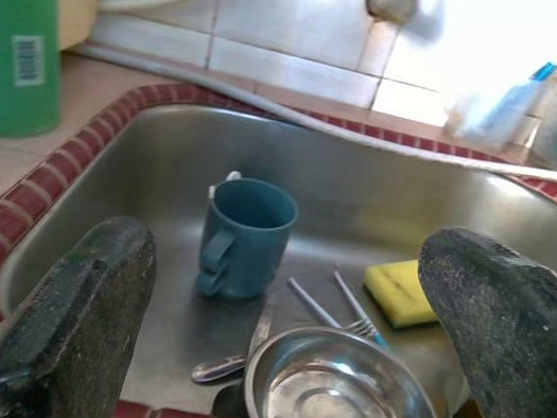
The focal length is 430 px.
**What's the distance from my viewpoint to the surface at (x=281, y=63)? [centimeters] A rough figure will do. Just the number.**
47

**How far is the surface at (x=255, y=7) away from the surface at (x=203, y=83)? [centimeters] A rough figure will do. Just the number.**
11

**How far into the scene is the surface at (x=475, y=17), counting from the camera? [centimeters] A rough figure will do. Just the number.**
45

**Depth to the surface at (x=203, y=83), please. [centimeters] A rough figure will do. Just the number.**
40

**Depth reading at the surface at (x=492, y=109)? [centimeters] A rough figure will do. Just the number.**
44

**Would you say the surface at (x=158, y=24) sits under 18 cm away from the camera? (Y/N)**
N

